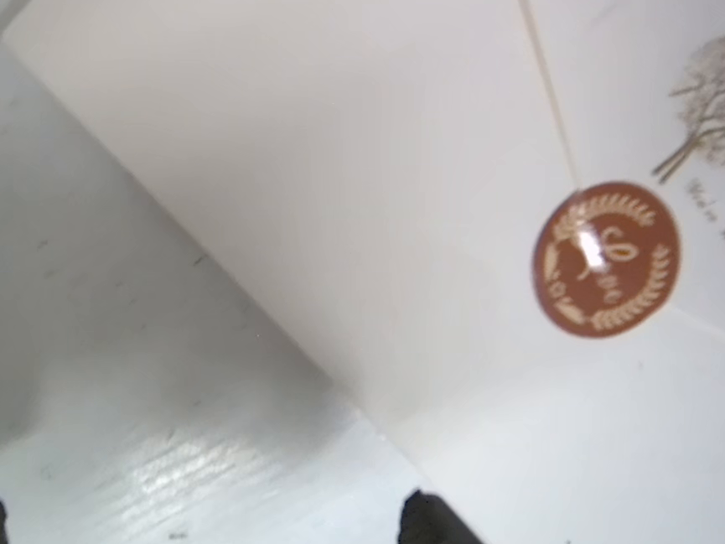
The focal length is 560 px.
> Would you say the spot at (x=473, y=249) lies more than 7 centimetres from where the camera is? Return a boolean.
true
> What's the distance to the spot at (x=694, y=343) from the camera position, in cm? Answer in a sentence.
In this image, the depth of the spot at (x=694, y=343) is roughly 13.4 centimetres.
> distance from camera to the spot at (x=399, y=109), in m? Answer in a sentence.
Relative to the camera, the spot at (x=399, y=109) sits at a depth of 0.104 metres.
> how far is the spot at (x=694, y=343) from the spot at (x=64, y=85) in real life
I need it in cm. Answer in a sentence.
The direct distance between the spot at (x=64, y=85) and the spot at (x=694, y=343) works out to 13.0 centimetres.
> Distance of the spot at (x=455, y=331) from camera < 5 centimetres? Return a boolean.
false
